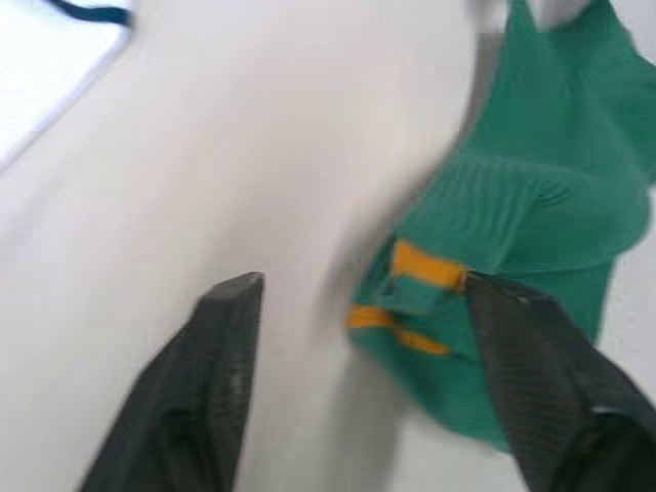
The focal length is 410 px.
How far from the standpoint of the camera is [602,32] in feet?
0.564

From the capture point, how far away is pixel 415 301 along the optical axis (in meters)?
0.093

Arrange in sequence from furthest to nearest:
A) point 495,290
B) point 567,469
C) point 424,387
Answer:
point 424,387 → point 495,290 → point 567,469

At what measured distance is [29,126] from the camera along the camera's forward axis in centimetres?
15.9

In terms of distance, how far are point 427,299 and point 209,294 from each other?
1.90 inches

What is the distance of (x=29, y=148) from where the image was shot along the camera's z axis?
0.511 feet

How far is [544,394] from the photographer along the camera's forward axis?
0.064m

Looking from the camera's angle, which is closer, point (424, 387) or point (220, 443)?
point (220, 443)

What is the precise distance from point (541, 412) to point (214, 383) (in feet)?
0.170

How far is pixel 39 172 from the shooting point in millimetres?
153

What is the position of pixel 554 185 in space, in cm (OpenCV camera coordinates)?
(6.2, -1.6, 11.1)

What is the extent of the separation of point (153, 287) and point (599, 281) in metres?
0.141

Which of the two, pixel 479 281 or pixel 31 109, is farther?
pixel 31 109

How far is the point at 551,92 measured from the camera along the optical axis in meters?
0.159

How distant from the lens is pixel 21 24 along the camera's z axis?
0.562 ft

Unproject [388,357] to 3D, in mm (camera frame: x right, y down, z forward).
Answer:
(16, 30, 106)

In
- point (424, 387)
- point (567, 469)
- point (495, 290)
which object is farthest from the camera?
point (424, 387)

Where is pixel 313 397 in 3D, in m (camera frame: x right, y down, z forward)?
(-0.005, 0.046, 0.120)

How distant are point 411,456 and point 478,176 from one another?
81 mm

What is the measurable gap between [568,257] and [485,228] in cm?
3.2

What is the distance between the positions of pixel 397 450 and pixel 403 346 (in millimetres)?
34

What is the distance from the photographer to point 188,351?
2.52 inches
